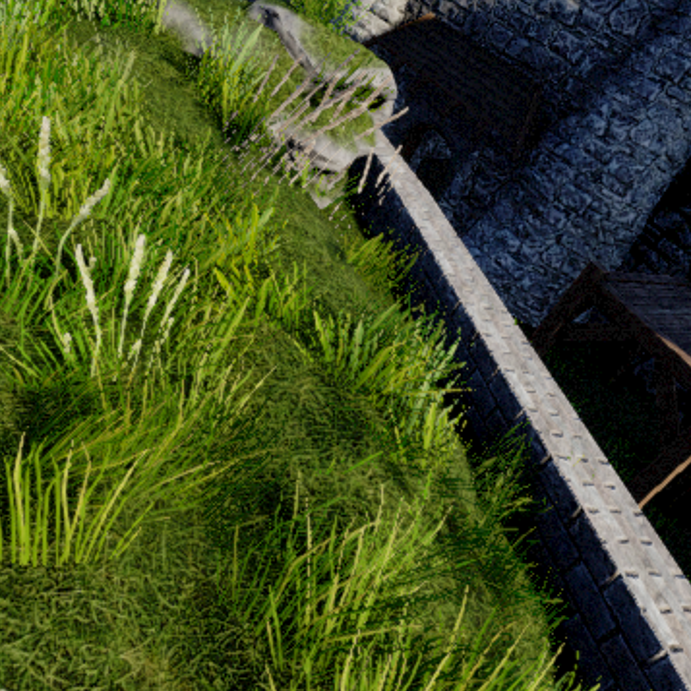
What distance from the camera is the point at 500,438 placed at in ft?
14.6

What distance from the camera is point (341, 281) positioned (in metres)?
4.45

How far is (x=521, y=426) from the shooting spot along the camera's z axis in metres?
4.28

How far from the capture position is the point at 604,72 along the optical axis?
542 inches

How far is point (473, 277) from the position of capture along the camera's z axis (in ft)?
18.0

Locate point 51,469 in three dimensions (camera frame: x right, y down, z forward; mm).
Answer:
(-1121, 456, 2420)

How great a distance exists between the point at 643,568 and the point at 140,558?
2726 millimetres

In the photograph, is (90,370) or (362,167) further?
(362,167)

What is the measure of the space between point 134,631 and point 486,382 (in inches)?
122

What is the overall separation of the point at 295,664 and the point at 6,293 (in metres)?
1.98

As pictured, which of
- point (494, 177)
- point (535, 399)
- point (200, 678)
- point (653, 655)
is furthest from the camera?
point (494, 177)

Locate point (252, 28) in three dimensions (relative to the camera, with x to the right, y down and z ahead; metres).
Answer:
(-1.03, -3.51, 6.40)

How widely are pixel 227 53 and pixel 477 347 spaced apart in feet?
12.1

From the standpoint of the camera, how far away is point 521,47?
591 inches

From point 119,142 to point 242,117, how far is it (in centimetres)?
159

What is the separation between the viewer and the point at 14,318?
2826 mm

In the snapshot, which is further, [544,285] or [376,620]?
[544,285]

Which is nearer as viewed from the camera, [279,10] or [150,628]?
[150,628]

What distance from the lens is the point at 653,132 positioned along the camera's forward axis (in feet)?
42.6

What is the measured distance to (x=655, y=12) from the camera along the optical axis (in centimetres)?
1280

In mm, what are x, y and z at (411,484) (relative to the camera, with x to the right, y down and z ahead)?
(339, 699, 3353)

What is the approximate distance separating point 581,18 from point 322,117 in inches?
434

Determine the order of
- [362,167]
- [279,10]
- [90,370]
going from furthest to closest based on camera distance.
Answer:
1. [362,167]
2. [279,10]
3. [90,370]
